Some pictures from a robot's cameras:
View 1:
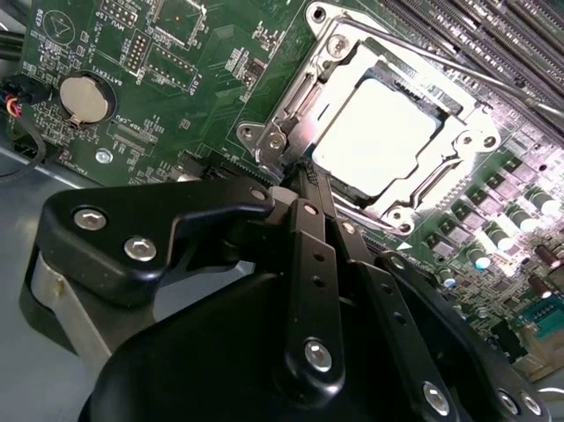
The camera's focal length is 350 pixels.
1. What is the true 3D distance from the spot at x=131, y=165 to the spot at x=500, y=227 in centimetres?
19.1 centimeters
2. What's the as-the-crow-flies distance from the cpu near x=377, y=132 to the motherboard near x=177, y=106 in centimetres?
8.8 centimeters
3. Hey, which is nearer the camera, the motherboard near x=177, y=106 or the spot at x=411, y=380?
the spot at x=411, y=380
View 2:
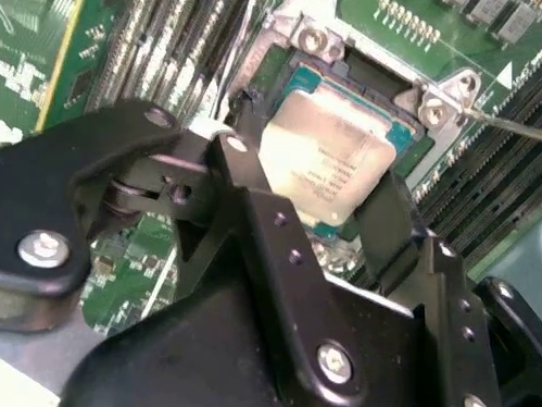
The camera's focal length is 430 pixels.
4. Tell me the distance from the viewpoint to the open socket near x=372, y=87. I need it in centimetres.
13.8 centimeters
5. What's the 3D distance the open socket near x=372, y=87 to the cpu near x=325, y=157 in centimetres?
2.7 centimeters
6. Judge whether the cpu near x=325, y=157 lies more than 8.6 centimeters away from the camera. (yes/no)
yes
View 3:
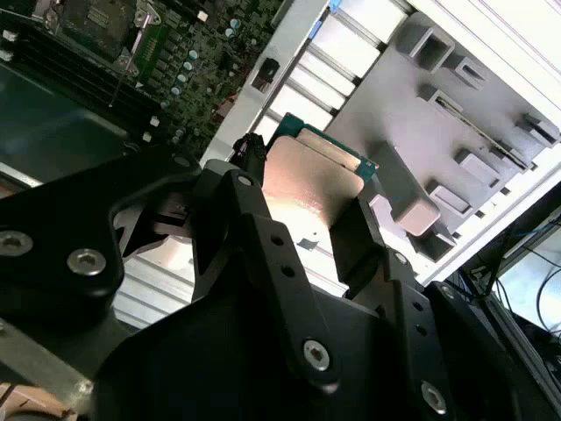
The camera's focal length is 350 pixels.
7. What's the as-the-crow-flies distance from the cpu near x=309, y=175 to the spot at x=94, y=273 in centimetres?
9.8 centimeters
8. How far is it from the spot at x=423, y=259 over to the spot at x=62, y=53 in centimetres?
49.0 centimeters
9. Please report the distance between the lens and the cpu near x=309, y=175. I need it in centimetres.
14.6 centimeters
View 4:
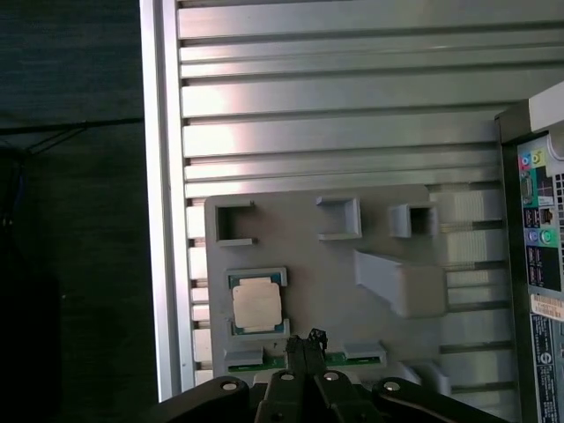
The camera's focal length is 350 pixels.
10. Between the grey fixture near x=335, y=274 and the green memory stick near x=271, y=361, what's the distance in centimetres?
10.0 centimeters
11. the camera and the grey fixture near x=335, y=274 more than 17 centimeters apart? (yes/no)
yes
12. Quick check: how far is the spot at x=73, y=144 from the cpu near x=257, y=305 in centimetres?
115.8 centimeters
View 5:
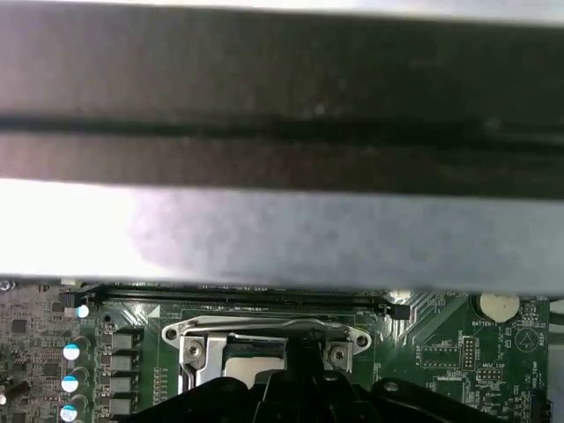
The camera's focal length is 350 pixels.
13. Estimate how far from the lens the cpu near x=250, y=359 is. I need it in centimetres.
16.6 centimeters
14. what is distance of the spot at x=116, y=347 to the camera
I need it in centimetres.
16.6 centimeters
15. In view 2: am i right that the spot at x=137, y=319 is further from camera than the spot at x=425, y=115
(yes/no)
yes
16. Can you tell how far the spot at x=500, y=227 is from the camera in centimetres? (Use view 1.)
18.1 centimeters
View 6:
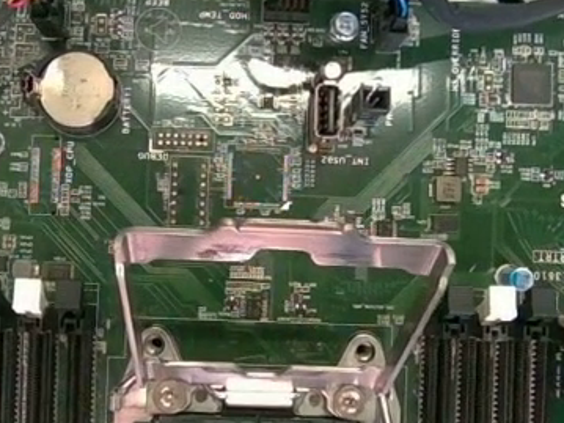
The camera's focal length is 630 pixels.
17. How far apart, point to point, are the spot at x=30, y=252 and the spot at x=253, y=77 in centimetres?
7.7 centimeters
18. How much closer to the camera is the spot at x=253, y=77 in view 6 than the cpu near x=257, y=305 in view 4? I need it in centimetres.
14.5 centimeters
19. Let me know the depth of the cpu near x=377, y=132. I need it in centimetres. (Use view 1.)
14.9 centimeters
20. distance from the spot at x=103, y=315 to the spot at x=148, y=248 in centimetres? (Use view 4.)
26.6 centimeters
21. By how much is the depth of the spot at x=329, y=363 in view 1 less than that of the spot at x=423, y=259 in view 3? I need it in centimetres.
41.3 centimeters
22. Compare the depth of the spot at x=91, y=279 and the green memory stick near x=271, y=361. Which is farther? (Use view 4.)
the spot at x=91, y=279
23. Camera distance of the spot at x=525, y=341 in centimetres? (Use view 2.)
10.1 centimeters
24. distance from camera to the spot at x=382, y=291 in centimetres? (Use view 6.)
17.0 centimeters
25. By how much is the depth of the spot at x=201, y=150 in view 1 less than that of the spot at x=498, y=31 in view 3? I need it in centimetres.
17.0 centimeters
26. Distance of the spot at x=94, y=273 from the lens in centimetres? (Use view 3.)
6.4 centimeters
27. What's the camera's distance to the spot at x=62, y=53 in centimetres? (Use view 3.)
34.0 centimeters
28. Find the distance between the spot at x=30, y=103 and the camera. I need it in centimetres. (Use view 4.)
120.2 centimeters
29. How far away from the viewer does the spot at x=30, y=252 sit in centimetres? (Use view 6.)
16.2 centimeters
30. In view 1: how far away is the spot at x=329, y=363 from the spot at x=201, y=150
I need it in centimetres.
12.3 centimeters
